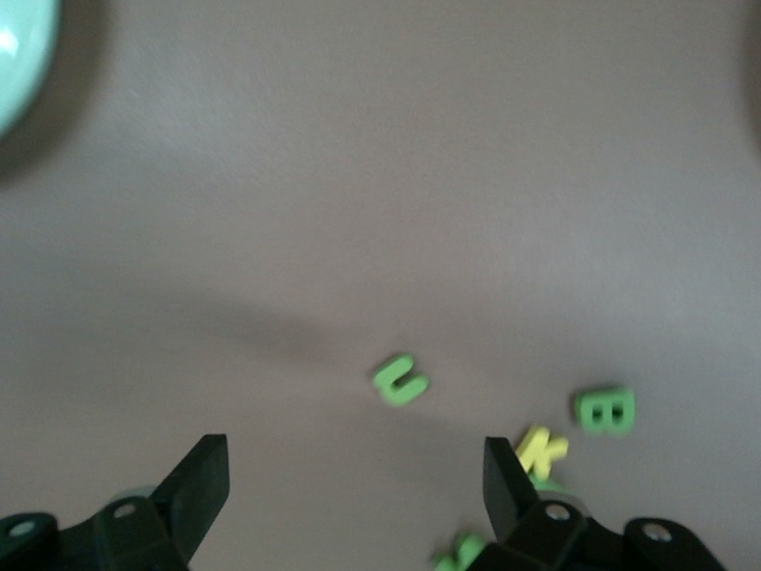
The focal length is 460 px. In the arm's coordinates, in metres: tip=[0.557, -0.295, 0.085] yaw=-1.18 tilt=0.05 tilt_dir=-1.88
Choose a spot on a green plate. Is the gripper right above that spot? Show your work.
Green plate: at (27, 20)
Going straight down, the gripper lands at: (358, 381)
Gap right in the picture ≈ -0.151 m
Gap up in the picture ≈ 0.187 m
Picture right, in the arm's axes = (cos(yaw), sin(yaw)) = (cos(-1.18), sin(-1.18)) = (0.381, -0.925)
Picture up, in the arm's axes = (-sin(yaw), cos(yaw)) = (0.925, 0.381)
Move = gap right × picture right + gap up × picture up = -0.151 × (0.381, -0.925) + 0.187 × (0.925, 0.381) = (0.115, 0.211) m
Goal = tip + move = (0.557, -0.295) + (0.115, 0.211) = (0.672, -0.084) m
Length of the move = √(0.115² + 0.211²) = 0.240 m
Lined up (within 0.02 m)? 0.240 ≥ 0.02, so no
